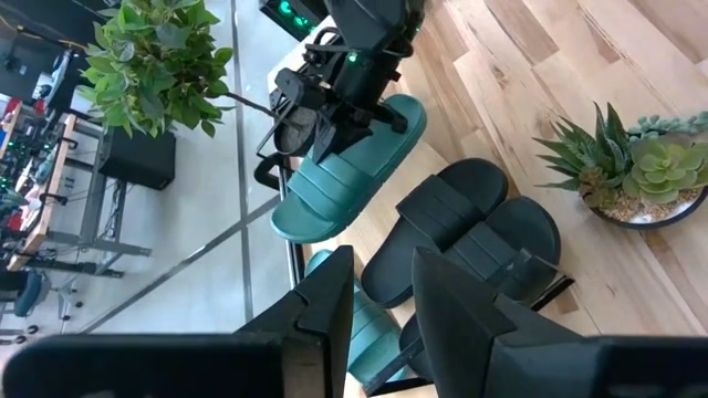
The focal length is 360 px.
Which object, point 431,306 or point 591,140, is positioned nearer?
point 431,306

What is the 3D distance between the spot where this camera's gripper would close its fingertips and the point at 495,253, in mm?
297

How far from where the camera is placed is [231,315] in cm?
236.6

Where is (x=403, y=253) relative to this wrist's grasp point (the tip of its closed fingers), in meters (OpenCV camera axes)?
(0.052, 0.050, 0.366)

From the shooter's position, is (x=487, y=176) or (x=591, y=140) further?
(x=487, y=176)

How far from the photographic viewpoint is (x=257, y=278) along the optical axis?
2306 mm

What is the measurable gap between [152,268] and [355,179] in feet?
11.710

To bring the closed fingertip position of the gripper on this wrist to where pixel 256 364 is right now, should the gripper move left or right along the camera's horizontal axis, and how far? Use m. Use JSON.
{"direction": "left", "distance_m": 0.020}

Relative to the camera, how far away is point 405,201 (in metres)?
0.466

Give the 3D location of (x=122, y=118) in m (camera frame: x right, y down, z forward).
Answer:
(-0.311, -0.110, 0.471)

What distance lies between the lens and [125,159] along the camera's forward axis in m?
3.208

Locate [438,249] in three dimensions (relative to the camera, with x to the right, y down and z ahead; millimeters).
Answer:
(100, 58, 435)

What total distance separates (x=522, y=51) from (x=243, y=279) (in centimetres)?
223.4

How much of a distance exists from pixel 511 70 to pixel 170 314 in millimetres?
3113

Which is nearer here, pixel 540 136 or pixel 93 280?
pixel 540 136

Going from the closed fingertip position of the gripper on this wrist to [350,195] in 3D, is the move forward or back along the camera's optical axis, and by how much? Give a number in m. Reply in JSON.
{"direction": "forward", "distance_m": 0.307}

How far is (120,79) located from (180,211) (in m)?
3.178

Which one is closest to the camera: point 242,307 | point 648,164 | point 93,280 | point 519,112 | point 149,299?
point 648,164

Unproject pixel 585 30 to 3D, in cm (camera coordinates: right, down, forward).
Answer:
(31.3, -23.5, 48.4)

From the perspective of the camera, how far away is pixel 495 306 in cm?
6.9

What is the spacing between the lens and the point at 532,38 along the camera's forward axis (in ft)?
1.743

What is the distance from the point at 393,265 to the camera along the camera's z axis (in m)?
0.482

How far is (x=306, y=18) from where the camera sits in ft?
6.737

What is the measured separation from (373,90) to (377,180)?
105 millimetres

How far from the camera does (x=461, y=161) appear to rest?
464 millimetres

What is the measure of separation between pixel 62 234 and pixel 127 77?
342.6 cm

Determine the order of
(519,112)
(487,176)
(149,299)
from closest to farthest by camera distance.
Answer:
1. (487,176)
2. (519,112)
3. (149,299)
